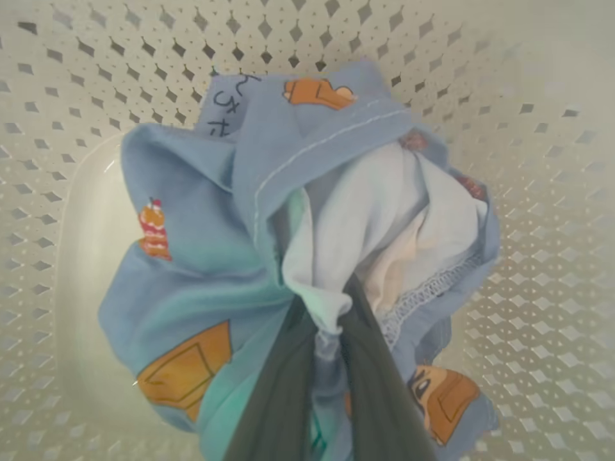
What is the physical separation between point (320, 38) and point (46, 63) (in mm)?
107

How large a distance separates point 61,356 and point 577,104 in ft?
0.861

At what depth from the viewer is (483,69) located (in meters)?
0.123

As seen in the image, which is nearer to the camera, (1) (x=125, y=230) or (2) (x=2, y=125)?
(2) (x=2, y=125)

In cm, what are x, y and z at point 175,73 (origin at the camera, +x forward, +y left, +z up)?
(14.3, 5.9, 7.0)

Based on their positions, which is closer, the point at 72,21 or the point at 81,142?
the point at 72,21

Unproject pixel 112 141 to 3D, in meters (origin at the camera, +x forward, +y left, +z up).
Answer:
(0.175, 0.104, 0.048)

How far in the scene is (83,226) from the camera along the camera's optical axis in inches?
6.96

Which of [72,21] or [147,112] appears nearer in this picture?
[72,21]

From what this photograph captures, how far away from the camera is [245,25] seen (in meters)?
0.120

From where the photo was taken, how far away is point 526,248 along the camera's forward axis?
15.4cm

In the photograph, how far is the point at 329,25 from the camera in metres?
0.117

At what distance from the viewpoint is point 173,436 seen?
17.2 centimetres

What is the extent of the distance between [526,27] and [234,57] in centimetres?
11.4

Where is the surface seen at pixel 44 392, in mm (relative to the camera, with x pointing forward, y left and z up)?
(157, 124, -77)

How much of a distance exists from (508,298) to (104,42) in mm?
222

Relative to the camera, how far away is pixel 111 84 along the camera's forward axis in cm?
14.5

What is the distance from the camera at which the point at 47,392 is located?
15.8 cm

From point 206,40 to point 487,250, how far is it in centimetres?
13.9

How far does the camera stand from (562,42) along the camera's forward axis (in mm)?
98

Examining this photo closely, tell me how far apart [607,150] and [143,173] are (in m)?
0.166
